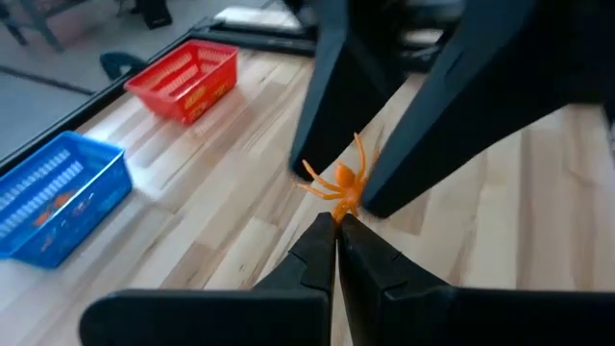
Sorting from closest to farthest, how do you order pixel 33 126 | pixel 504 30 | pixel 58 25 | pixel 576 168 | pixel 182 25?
pixel 504 30 → pixel 576 168 → pixel 33 126 → pixel 182 25 → pixel 58 25

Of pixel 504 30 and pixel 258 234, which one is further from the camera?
pixel 258 234

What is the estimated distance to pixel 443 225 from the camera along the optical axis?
1.061 ft

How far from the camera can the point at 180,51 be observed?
0.534 m

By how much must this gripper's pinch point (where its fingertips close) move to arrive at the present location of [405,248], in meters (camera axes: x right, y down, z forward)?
(0.085, 0.053, 0.201)

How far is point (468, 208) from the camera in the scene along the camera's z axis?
1.095 ft

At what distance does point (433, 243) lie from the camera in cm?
31.1

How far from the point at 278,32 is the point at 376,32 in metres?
0.571

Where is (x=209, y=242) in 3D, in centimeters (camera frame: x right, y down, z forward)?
(-10.8, 7.2, 33.7)

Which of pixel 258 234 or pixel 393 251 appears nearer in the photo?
pixel 393 251

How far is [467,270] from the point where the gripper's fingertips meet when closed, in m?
0.237

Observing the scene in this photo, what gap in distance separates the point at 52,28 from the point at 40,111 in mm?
1492

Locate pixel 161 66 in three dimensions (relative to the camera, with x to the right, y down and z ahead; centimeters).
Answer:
(-24.4, -18.0, 51.2)

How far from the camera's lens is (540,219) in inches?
12.48

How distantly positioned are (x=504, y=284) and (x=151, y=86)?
0.544m

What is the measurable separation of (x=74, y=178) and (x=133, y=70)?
259 millimetres

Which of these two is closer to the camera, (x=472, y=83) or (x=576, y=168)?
(x=472, y=83)

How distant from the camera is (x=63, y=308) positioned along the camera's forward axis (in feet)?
0.988

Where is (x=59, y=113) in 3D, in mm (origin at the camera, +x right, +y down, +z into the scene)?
(-1721, -426, 2117)

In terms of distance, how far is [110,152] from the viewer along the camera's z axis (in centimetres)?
37.4

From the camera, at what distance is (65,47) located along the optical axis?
112.26 inches

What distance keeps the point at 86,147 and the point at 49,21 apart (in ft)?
12.344

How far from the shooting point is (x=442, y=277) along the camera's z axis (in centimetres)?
28.8

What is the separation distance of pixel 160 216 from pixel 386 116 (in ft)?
1.071

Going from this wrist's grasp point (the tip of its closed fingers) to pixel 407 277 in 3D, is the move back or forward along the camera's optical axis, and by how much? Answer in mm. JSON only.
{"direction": "back", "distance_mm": 46}

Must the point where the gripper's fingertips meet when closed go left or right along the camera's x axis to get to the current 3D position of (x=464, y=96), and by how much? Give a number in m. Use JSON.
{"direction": "right", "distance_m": 0.028}

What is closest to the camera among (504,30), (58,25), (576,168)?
(504,30)
